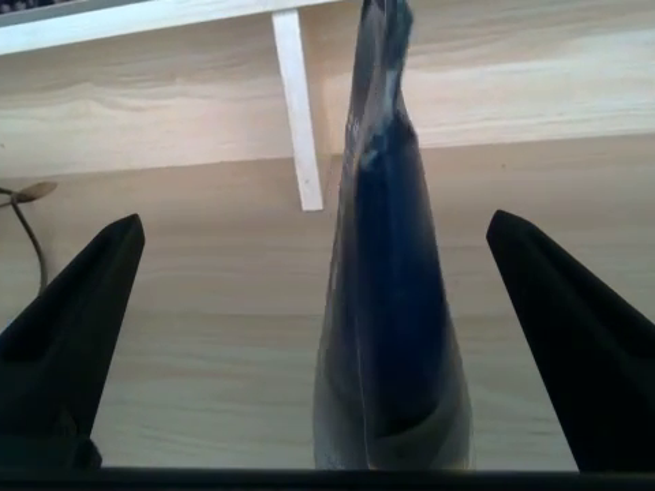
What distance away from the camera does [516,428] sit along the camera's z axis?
0.693 ft

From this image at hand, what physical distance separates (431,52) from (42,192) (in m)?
0.426

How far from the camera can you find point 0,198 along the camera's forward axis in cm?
47.2

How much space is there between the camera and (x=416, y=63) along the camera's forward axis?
36.5 cm

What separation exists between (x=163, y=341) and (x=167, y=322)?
1.6 cm

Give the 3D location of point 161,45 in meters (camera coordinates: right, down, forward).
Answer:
(-0.152, -0.184, 0.396)

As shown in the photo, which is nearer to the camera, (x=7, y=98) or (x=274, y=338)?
(x=274, y=338)

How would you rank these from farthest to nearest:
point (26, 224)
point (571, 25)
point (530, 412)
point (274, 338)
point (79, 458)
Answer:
point (26, 224) > point (571, 25) > point (274, 338) > point (530, 412) > point (79, 458)

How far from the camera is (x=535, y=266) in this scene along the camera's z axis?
0.101m

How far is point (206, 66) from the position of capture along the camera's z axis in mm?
403

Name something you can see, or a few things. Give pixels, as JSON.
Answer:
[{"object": "tube", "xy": [388, 300]}]

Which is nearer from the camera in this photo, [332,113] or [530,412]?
[530,412]

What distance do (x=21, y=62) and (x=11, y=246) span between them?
19.0 cm

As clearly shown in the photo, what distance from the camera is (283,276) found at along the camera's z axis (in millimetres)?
310

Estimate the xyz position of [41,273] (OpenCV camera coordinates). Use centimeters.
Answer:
(-23.6, 2.3, 34.7)

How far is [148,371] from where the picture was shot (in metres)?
0.258

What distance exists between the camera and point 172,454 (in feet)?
0.707

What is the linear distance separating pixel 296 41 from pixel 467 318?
0.673 feet
